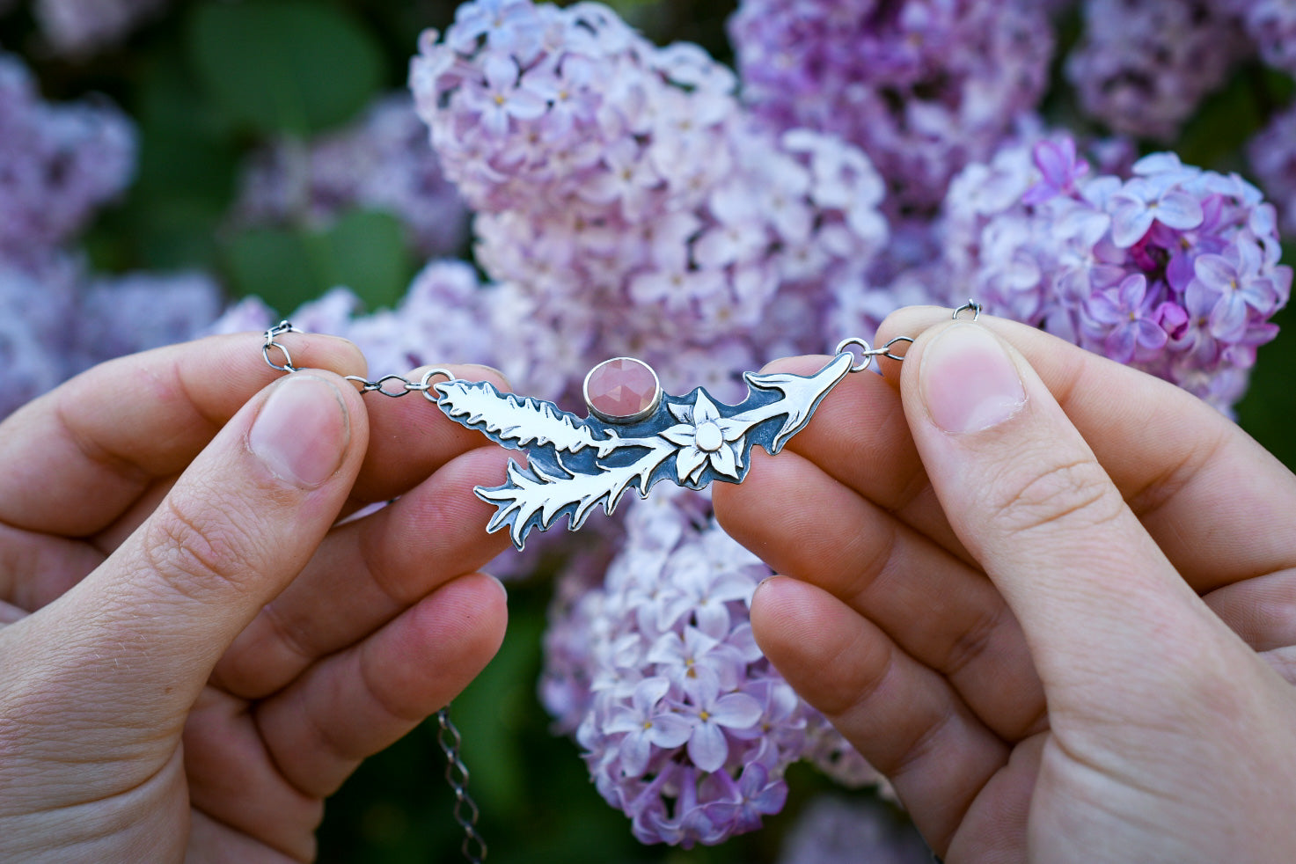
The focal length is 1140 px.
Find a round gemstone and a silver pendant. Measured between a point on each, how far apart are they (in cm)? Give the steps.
Round gemstone: pixel (622, 390), depth ≈ 16.3 cm
Silver pendant: pixel (627, 438), depth ≈ 16.5 cm
Gap in the image plane ≈ 0.7 cm
Depth gap = 16.5 - 16.3 = 0.2 cm
Distance = sqrt(gap in the image plane^2 + depth gap^2) = sqrt(0.7^2 + 0.2^2) = 0.7 cm
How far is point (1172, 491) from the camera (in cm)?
15.7
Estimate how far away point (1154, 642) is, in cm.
12.6
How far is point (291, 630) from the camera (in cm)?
18.1
